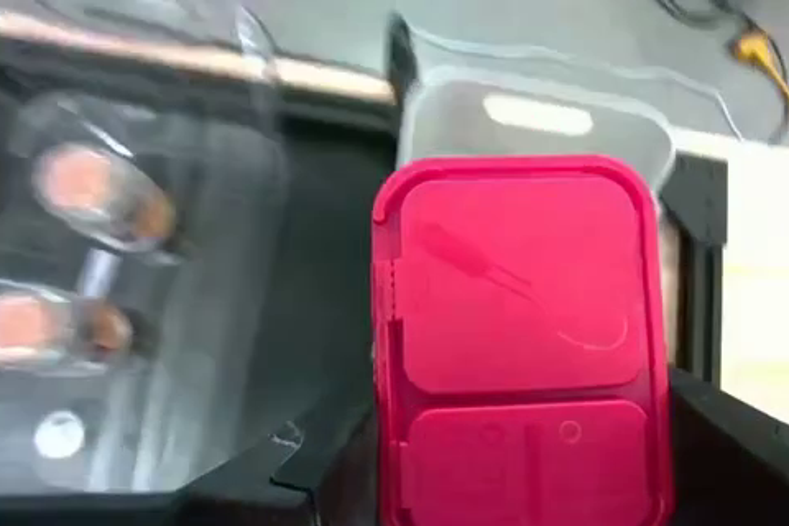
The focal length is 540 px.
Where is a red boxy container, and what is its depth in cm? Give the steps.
Pixel: (518, 355)
Endpoints: (376, 366), (665, 354)
Size in the image = sqrt((665 - 376)^2 + (366 - 354)^2) = 289 px
True size: about 4.7 cm
Distance from the camera = focal length * true size / size in the image = 540 * 4.7 / 289 = 8.8 cm
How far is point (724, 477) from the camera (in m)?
0.072
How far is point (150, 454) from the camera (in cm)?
28.7
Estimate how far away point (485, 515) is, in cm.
8.4
